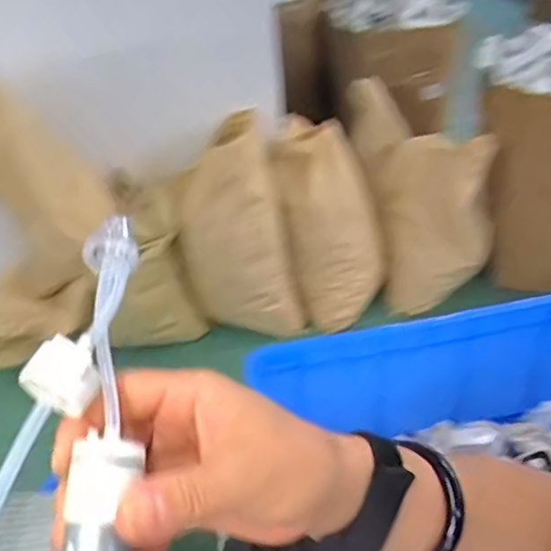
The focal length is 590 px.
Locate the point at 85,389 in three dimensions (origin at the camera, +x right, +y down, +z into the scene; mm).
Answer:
(-72, 43, 217)

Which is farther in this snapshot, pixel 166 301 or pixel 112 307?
pixel 166 301

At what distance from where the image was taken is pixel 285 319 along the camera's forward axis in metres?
1.88

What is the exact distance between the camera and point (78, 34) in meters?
1.88

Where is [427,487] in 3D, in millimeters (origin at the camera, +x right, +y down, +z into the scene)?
(79, 111, 306)

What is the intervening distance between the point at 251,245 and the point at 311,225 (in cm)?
18.9

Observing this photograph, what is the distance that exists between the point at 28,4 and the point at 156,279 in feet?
3.10

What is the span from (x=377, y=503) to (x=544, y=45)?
1456mm

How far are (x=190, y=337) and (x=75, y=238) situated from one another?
46.9 cm

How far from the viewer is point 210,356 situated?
6.289 ft

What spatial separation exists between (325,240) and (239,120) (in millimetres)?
435

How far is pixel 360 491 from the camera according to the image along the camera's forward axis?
271mm

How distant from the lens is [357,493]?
0.27 meters

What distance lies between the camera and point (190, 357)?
1870 millimetres

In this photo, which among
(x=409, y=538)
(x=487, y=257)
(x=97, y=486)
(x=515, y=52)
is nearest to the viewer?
(x=97, y=486)

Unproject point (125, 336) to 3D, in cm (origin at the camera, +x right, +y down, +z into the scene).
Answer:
(-45.7, 18.5, 178.0)

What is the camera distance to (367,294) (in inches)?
72.01

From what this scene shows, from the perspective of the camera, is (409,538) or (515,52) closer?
(409,538)

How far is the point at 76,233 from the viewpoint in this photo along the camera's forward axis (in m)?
1.67

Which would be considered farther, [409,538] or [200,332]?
[200,332]

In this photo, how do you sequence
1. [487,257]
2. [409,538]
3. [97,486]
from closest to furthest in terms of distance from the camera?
[97,486]
[409,538]
[487,257]

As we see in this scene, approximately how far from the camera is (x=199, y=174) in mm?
1656

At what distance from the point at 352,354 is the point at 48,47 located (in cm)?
166.6
